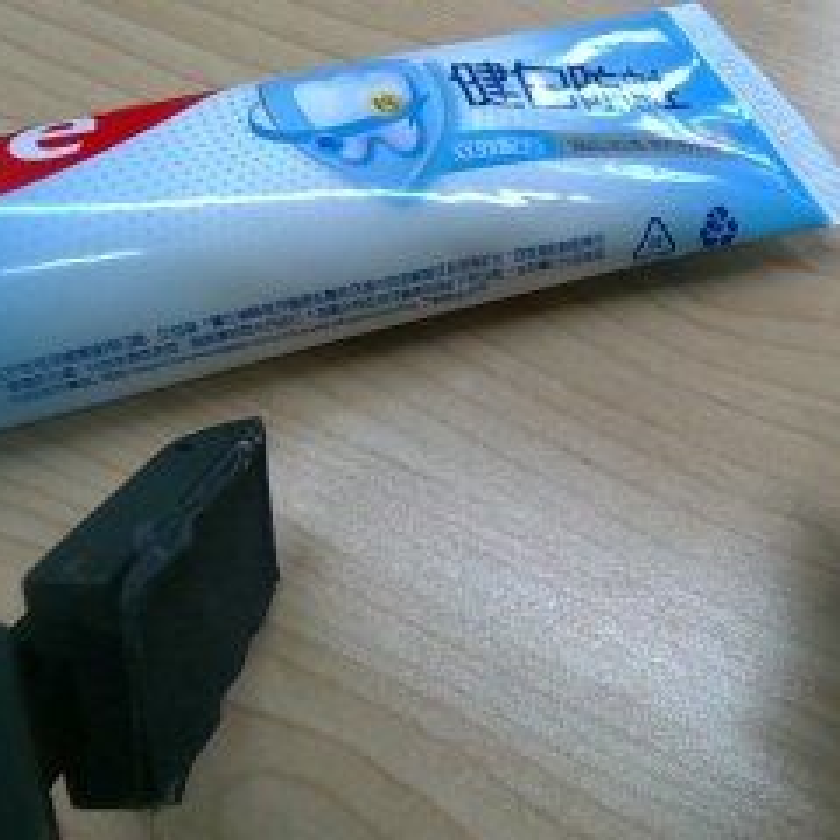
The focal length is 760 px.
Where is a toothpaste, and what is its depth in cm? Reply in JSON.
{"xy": [29, 271], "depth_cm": 9.3}
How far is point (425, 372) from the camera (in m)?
0.120
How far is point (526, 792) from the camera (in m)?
0.092
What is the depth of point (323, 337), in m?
0.110
